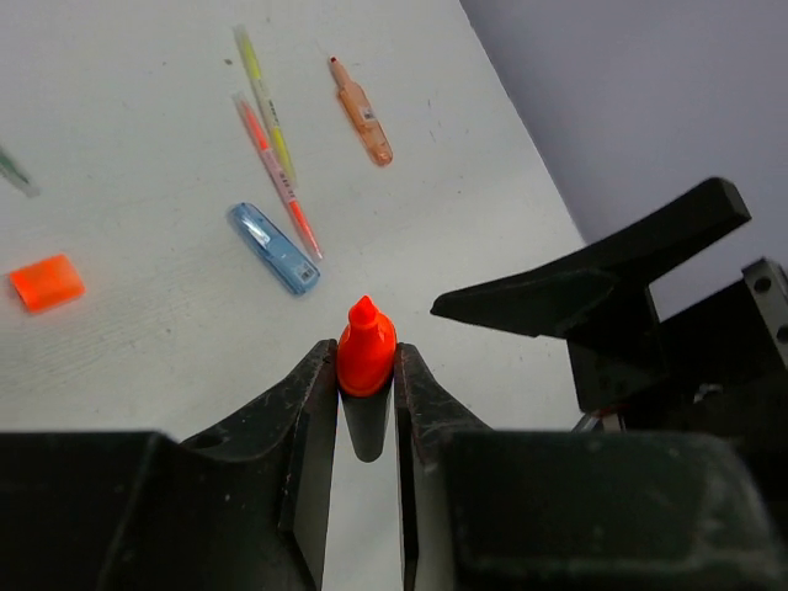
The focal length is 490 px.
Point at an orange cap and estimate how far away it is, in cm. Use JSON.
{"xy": [367, 344], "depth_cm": 12.6}
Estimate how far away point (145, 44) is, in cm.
36.9
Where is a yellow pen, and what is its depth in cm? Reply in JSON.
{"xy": [241, 37], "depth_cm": 42.1}
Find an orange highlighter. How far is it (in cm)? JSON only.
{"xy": [353, 99], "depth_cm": 46.8}
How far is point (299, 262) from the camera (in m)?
0.383
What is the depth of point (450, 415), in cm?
8.9
